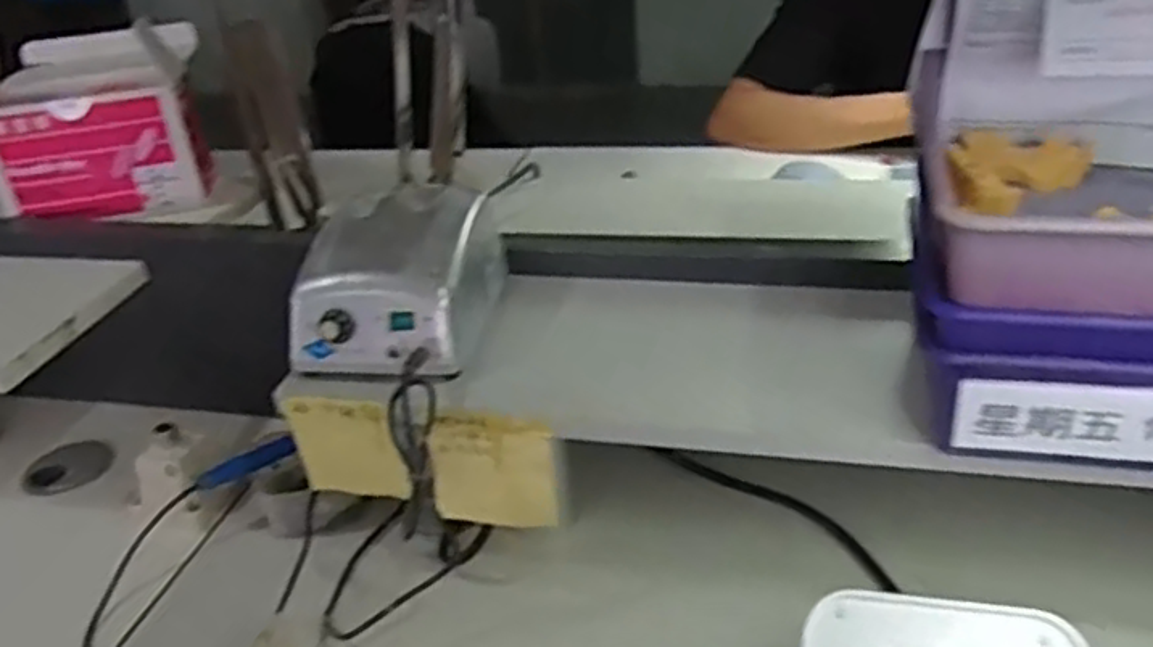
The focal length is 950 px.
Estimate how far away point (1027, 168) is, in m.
0.483
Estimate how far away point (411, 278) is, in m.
0.539
